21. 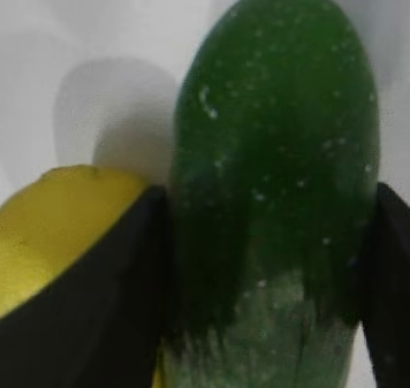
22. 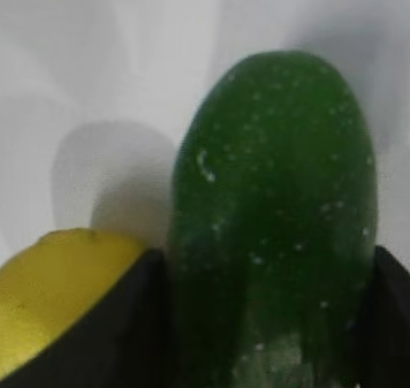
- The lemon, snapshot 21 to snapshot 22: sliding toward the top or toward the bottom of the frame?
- toward the bottom
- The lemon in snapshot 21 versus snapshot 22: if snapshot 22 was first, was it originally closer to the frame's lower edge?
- yes
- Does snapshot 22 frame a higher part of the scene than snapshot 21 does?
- yes
